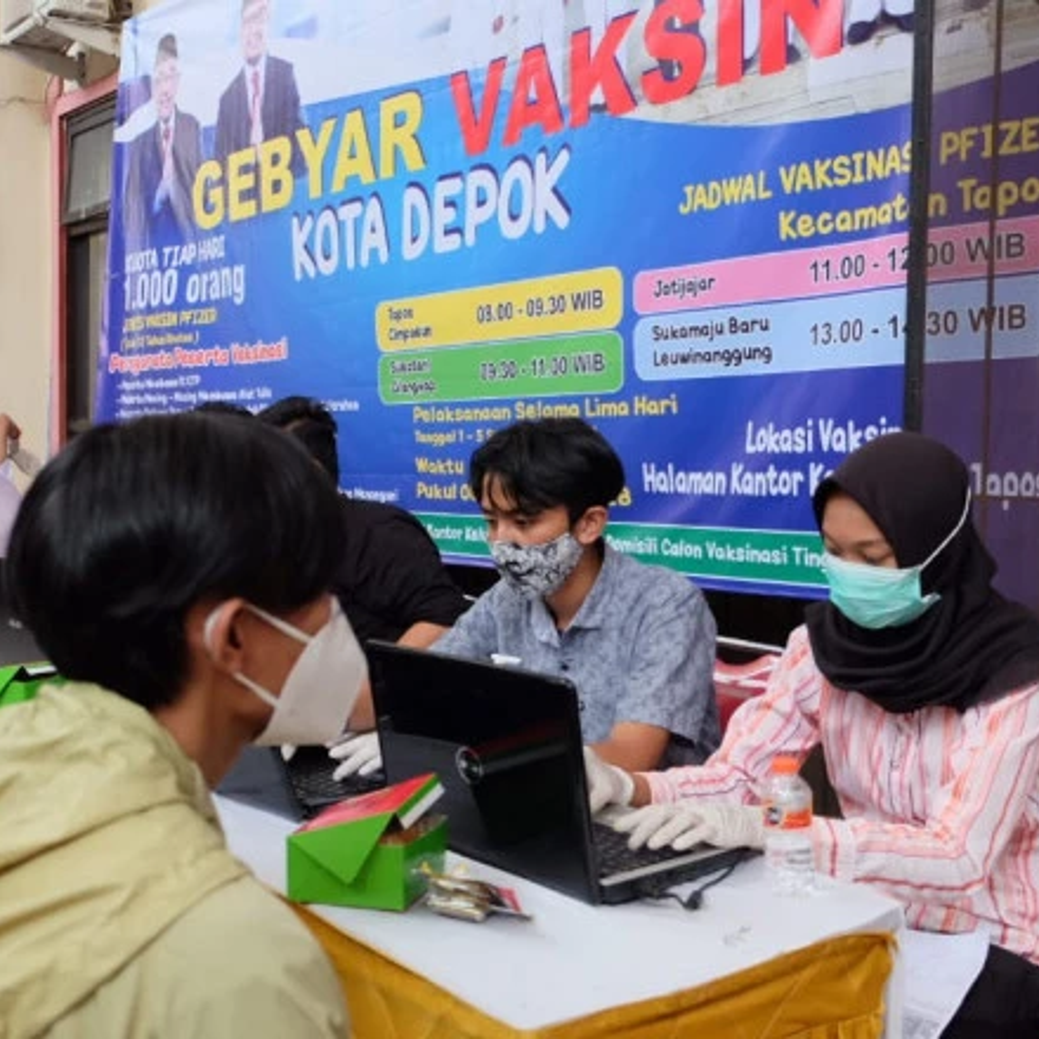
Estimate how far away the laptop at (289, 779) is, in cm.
167.1
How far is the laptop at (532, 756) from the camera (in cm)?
136.1
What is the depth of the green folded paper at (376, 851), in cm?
129.9
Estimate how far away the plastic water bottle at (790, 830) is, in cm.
143.5
